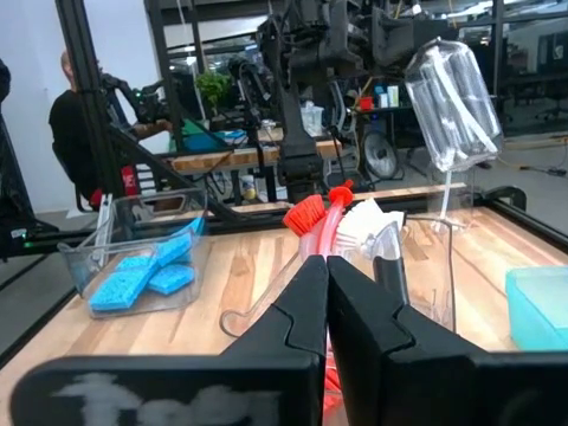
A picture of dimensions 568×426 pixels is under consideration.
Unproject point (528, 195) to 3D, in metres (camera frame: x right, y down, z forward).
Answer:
(2.143, -0.150, 3.284)

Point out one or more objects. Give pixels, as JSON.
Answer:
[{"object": "bottle", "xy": [451, 101]}]

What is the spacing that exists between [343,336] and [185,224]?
28.29 inches

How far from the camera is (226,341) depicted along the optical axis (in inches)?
17.16

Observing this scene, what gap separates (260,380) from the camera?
0.035 metres

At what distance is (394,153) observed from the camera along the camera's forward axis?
4.031 m

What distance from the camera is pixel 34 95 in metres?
3.460

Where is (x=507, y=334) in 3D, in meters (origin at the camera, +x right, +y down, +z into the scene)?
(0.232, 0.126, 0.389)

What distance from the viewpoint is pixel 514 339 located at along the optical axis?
38.0 cm

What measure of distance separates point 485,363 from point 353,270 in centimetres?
5.9

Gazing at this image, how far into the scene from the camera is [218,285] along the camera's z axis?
570 millimetres

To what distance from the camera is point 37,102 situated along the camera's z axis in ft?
11.399

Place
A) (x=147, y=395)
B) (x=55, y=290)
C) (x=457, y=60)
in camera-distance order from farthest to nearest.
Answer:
(x=55, y=290), (x=457, y=60), (x=147, y=395)

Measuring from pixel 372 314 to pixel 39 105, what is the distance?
164.61 inches

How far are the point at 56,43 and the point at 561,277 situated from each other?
13.402 ft

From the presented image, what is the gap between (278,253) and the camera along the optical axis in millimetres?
653

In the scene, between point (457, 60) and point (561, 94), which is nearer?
point (457, 60)

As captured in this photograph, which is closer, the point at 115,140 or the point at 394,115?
the point at 115,140
